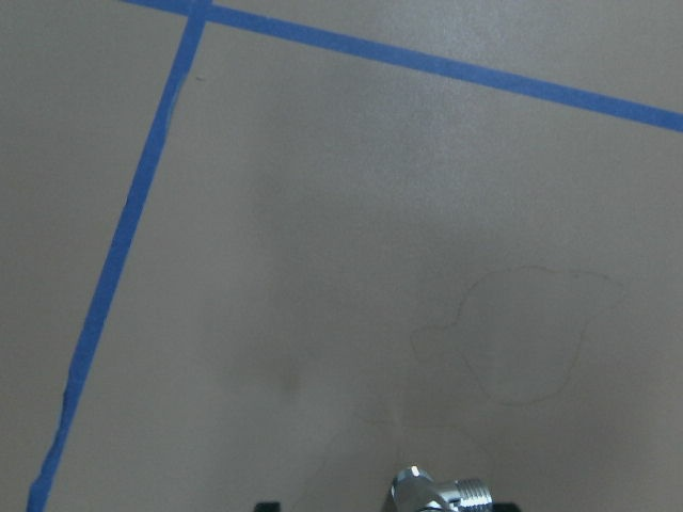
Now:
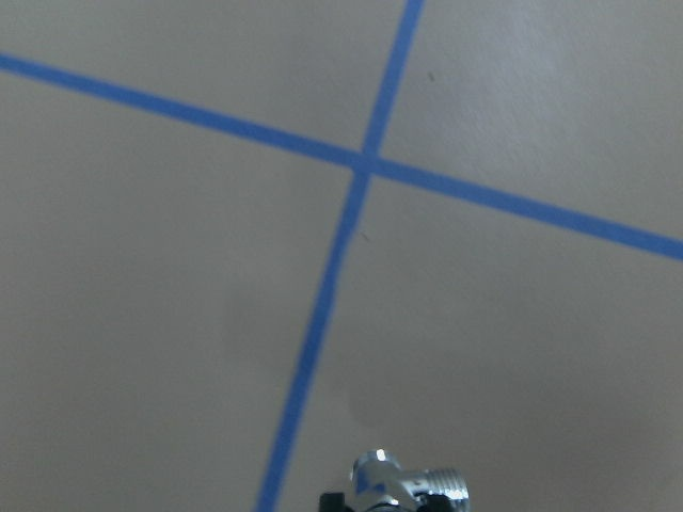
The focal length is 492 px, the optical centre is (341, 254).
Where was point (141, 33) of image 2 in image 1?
out of view
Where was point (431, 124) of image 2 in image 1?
out of view
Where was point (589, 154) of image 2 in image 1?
out of view
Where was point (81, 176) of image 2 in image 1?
out of view
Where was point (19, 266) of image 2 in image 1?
out of view
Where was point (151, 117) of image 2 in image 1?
out of view
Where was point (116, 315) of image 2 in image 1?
out of view
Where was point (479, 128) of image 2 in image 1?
out of view
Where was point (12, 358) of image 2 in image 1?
out of view
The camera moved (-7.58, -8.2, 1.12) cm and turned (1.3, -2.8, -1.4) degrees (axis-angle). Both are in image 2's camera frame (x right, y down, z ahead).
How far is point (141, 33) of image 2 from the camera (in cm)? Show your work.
Same point in image 1: out of view, so can't triangulate
Estimated depth ≈ 29.2 cm
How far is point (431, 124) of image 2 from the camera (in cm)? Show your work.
Same point in image 1: out of view, so can't triangulate
Estimated depth ≈ 27.2 cm
